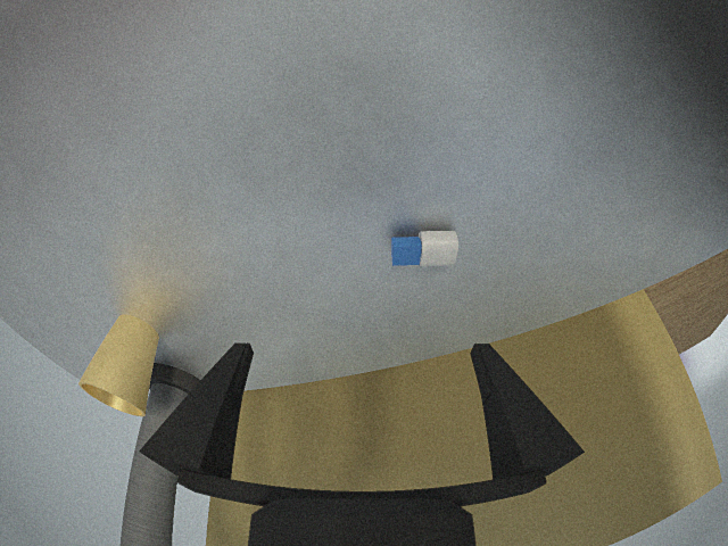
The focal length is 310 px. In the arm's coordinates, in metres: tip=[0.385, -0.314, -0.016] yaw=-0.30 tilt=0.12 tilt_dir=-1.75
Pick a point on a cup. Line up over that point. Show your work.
Cup: pixel (123, 366)
Going straight down, the gripper lands at: (360, 236)
Gap right in the picture ≈ -0.206 m
Gap up in the picture ≈ -0.089 m
Picture right, in the arm's axes = (cos(yaw), sin(yaw)) = (cos(-0.30), sin(-0.30)) = (0.955, -0.296)
Picture up, in the arm's axes = (-sin(yaw), cos(yaw)) = (0.296, 0.955)
Move = gap right * picture right + gap up * picture up = -0.206 * (0.955, -0.296) + (-0.089) * (0.296, 0.955) = (-0.223, -0.024) m
Target = tip + move = (0.385, -0.314) + (-0.223, -0.024) = (0.162, -0.338) m
Length of the move = sqrt((-0.223)^2 + (-0.024)^2) = 0.224 m
Lined up before the move (within 0.02 m)? 0.224 >= 0.02, so no
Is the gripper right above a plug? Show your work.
Plug: pixel (425, 249)
Going straight down, the gripper lands at: (360, 236)
Gap right in the picture ≈ 0.036 m
Gap up in the picture ≈ 0.004 m
Picture right, in the arm's axes = (cos(yaw), sin(yaw)) = (cos(-0.30), sin(-0.30)) = (0.955, -0.296)
Picture up, in the arm's axes = (-sin(yaw), cos(yaw)) = (0.296, 0.955)
Move = gap right * picture right + gap up * picture up = 0.036 * (0.955, -0.296) + 0.004 * (0.296, 0.955) = (0.036, -0.007) m
Target = tip + move = (0.385, -0.314) + (0.036, -0.007) = (0.421, -0.321) m
Length of the move = sqrt(0.036^2 + (-0.007)^2) = 0.037 m
Lined up (within 0.02 m)? 0.037 >= 0.02, so no
